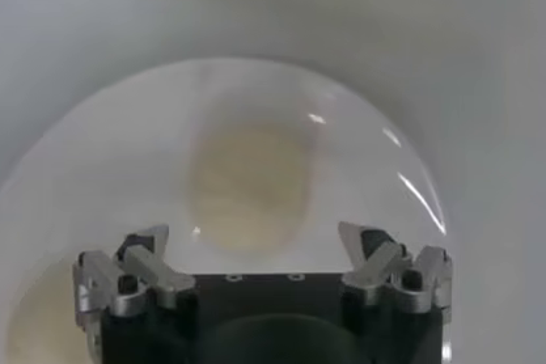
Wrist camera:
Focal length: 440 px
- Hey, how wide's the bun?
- 7.5 centimetres.
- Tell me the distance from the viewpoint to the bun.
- 27.4 centimetres.
